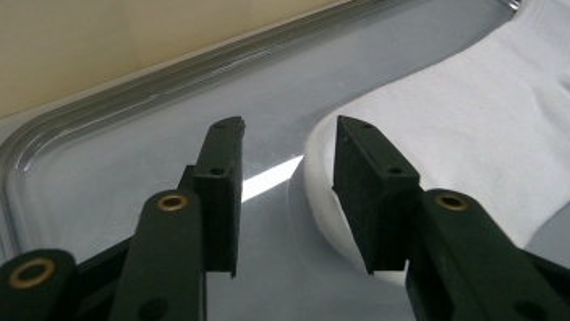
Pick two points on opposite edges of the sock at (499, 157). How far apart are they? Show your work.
True span ≈ 8.3 cm
Endpoints: (432, 66), (545, 221)
Apparent span = √((545 - 432)² + (221 - 66)²) = 192 px
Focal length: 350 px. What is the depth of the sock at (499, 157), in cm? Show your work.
Distance from the camera = focal length × true span / apparent span = 350 × 8.3 / 192 = 15.1 cm
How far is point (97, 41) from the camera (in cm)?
13.6
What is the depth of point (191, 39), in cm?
16.4
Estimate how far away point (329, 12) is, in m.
0.200
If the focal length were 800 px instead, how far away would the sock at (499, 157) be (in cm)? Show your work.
Distance from the camera = focal length × true span / apparent span = 800 × 8.3 / 192 = 34.6 cm
